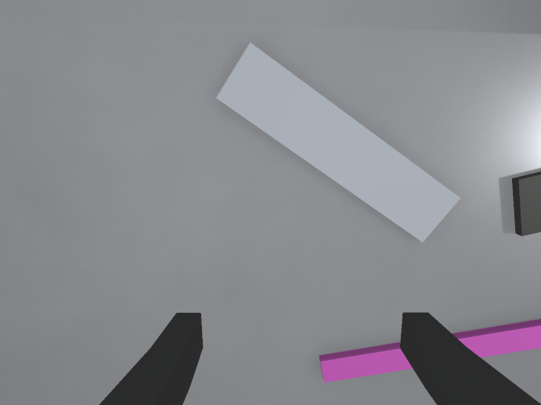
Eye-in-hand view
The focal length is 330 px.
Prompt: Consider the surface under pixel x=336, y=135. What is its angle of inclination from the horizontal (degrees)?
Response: 0

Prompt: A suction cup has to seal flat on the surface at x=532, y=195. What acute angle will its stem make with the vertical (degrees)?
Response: 0

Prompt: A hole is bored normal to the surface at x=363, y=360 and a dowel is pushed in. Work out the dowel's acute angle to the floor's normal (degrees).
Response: 0

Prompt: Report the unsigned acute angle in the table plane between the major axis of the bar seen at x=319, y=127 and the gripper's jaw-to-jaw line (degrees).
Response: 35

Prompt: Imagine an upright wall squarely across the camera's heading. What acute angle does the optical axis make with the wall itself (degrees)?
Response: 13

